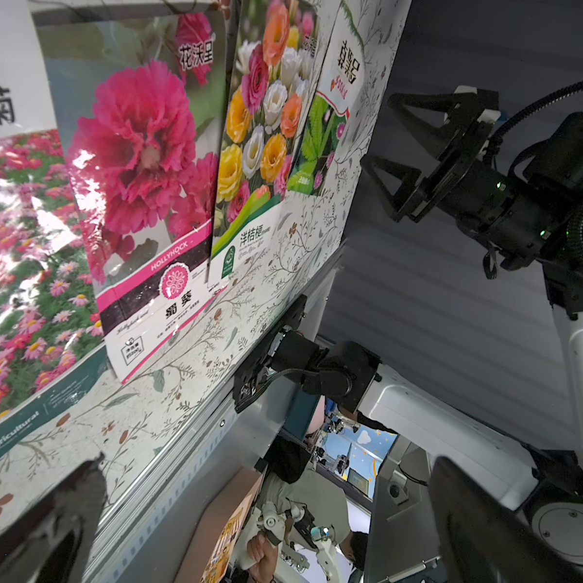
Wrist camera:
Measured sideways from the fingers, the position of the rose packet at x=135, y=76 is 5.2 cm to the left.
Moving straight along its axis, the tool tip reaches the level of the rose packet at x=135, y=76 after 9.8 cm.
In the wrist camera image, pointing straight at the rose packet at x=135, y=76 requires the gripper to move up.
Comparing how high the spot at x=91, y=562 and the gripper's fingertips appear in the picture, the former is lower.
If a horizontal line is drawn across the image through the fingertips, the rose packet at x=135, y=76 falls above it.
